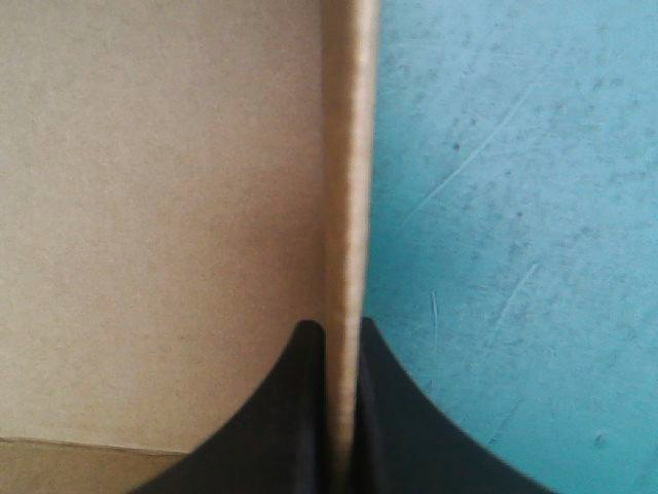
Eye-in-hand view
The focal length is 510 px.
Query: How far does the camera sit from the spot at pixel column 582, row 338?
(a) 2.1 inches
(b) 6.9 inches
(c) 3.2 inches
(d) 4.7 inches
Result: (b) 6.9 inches
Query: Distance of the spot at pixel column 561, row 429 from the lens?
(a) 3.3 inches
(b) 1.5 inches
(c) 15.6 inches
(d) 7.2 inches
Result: (d) 7.2 inches
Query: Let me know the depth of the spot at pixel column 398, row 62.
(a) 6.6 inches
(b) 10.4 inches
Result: (a) 6.6 inches
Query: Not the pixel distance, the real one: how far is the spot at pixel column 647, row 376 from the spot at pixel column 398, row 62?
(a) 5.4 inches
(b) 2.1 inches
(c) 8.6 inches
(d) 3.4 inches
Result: (a) 5.4 inches
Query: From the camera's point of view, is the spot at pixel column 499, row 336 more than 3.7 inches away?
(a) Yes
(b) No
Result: (a) Yes
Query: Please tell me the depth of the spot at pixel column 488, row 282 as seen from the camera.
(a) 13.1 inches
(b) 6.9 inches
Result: (b) 6.9 inches
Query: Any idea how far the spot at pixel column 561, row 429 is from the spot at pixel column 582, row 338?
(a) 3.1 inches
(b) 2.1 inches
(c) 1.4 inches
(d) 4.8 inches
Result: (c) 1.4 inches
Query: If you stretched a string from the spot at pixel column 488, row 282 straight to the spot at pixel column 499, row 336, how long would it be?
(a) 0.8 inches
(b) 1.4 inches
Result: (a) 0.8 inches
